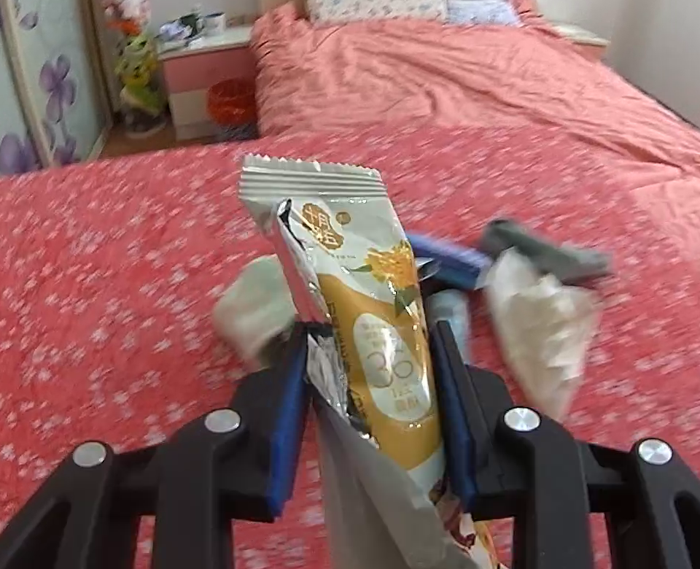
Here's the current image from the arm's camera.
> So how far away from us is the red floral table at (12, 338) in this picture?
27.9 cm from the camera.
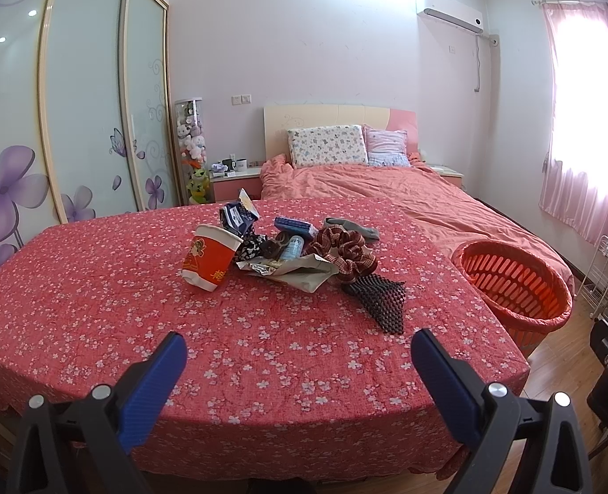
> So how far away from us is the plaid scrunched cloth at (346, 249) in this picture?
36.5 cm from the camera.
